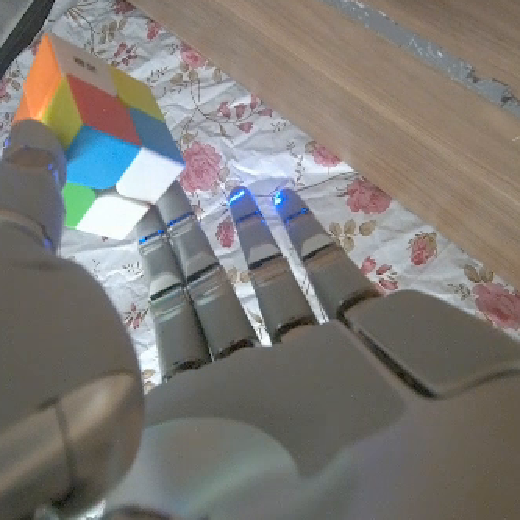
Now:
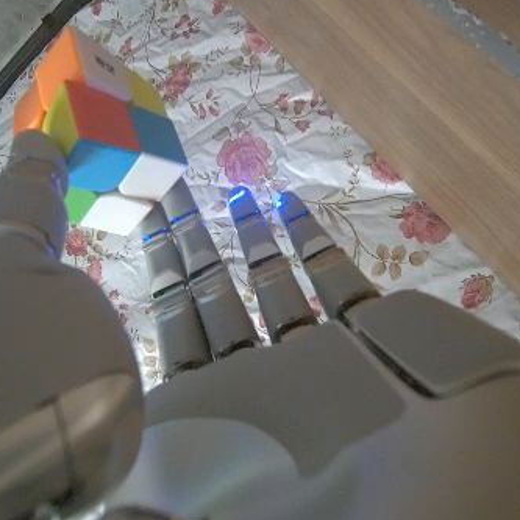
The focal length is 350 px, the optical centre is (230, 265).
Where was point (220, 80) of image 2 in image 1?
[164, 98]
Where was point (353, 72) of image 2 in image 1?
[279, 70]
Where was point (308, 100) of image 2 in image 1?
[248, 103]
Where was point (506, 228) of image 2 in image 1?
[432, 184]
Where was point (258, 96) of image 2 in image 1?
[201, 107]
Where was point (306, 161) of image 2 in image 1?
[254, 159]
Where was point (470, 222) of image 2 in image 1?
[405, 187]
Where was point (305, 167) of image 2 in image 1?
[254, 165]
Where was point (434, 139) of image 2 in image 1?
[357, 116]
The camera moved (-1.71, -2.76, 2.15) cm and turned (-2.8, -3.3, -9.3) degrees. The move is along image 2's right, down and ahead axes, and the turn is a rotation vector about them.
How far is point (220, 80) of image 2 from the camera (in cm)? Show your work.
In image 1: (164, 98)
Lens distortion: small, but non-square pixels can throw off triangulation
Estimated depth ≈ 58.1 cm
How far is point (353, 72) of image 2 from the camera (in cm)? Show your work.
In image 1: (279, 70)
Lens distortion: small, but non-square pixels can throw off triangulation
Estimated depth ≈ 39.2 cm
